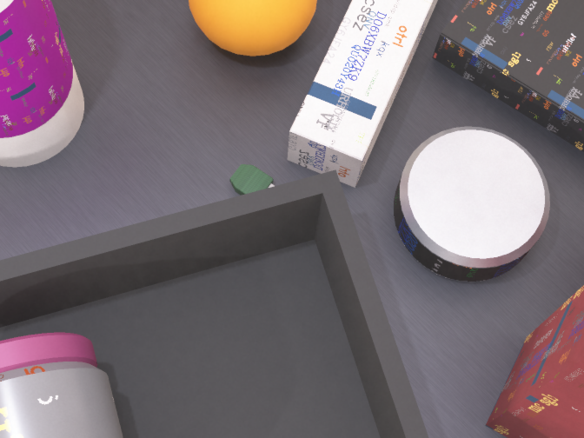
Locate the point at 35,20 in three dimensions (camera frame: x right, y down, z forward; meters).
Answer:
(-0.122, -0.095, 0.476)

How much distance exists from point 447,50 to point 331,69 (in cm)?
8.2

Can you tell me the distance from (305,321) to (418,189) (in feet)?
0.316

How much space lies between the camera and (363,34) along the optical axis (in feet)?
1.881

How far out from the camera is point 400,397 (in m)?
0.467

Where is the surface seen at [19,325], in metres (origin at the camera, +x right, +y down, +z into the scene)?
(-0.149, 0.058, 0.546)

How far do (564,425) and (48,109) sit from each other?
1.025ft

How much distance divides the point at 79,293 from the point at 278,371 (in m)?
0.115

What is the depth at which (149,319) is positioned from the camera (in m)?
0.550

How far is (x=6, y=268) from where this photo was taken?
0.482 m

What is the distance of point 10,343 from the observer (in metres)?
0.459

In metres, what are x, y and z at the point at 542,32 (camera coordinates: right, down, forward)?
(0.151, -0.112, 0.593)

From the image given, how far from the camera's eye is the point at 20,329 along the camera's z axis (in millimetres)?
545

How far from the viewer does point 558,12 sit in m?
0.598

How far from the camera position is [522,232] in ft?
1.776

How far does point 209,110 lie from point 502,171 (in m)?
0.178

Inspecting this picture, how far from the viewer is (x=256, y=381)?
1.772 feet

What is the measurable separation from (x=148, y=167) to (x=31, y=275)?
0.122m
